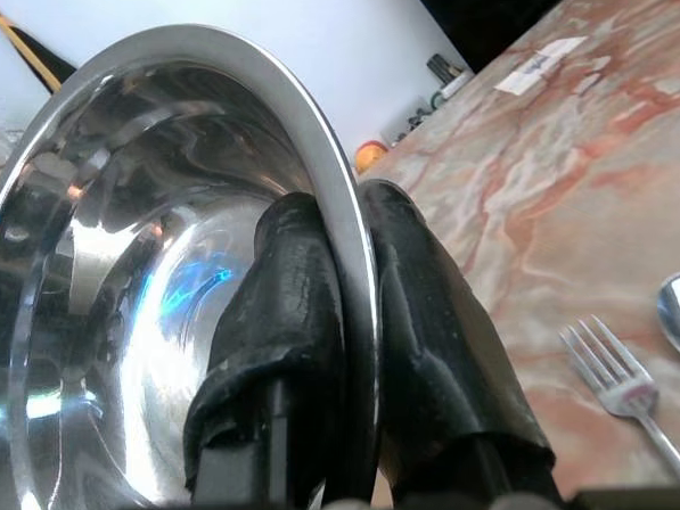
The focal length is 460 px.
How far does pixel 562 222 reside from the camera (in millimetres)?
327

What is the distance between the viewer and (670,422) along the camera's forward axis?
0.563 feet

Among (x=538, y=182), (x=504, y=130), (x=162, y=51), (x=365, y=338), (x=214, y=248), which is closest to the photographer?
(x=365, y=338)

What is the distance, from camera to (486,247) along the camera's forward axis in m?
0.388

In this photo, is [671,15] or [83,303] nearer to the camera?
[83,303]

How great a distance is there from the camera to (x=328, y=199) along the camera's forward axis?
0.227 ft

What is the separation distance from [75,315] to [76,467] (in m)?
0.048

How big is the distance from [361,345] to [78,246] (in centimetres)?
13.2

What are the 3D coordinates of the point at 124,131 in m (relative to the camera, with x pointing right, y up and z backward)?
(-0.065, 0.037, -0.138)

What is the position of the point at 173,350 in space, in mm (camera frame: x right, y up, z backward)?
(-54, -31, -149)

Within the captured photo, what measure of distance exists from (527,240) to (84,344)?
29.7 centimetres

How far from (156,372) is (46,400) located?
38mm

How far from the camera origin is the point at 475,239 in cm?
41.5

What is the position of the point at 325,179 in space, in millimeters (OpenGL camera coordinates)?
(-2, 12, -71)

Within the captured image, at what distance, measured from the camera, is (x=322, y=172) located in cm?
7.2

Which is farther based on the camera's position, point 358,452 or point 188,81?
point 188,81

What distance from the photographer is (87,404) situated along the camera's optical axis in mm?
151

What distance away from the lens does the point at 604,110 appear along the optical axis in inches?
16.34

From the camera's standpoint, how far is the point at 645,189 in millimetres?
285

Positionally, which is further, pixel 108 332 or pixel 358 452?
pixel 108 332

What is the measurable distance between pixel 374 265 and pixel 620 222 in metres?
0.272

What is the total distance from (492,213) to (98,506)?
378mm

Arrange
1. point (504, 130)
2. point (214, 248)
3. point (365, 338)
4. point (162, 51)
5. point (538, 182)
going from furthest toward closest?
point (504, 130), point (538, 182), point (214, 248), point (162, 51), point (365, 338)
